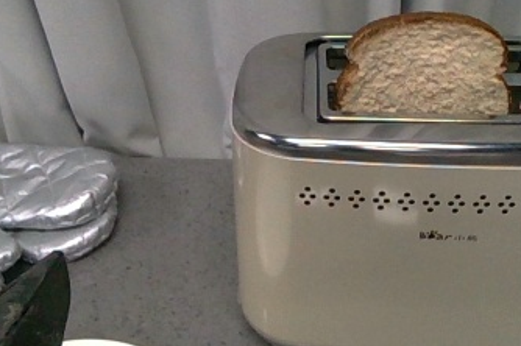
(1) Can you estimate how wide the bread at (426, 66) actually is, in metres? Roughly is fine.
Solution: 0.06 m or so.
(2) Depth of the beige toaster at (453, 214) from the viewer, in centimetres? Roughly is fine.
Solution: It's 34 cm away.
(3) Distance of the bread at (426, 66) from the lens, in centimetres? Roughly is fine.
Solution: Close to 34 cm.
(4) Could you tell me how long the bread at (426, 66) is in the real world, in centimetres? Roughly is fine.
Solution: 9 cm end to end.
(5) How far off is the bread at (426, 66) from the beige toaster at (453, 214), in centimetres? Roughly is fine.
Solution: 8 cm
